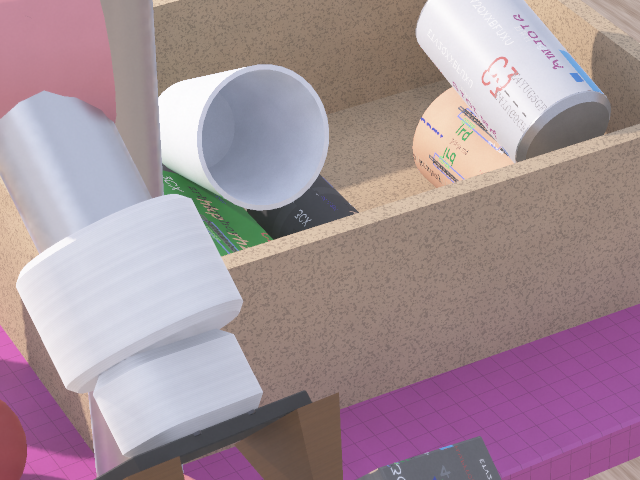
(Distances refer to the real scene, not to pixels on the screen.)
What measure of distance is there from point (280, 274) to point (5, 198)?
17.1 cm

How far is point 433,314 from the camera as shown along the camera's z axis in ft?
4.353

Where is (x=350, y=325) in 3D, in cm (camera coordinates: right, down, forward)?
(1.7, 4.8, 130.0)

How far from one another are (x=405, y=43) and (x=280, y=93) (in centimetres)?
25.7

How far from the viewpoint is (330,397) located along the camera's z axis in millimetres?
856

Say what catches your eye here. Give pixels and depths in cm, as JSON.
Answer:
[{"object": "cup", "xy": [246, 134], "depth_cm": 140.7}]

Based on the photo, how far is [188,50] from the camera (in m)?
1.512

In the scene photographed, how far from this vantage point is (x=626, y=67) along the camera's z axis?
142.5 centimetres

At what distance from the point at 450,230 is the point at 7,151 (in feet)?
1.710

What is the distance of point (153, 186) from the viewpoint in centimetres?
107.6

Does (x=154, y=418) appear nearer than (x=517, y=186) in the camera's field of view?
Yes

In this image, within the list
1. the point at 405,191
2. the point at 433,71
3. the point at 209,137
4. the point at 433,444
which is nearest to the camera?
the point at 433,444

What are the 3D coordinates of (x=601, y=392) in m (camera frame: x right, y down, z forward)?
(0.161, 0.087, 1.335)

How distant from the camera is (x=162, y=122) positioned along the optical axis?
1370 millimetres

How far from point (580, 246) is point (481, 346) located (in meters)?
0.082

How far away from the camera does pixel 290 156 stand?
1364mm

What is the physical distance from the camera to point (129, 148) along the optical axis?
1052mm

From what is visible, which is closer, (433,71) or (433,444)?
(433,444)
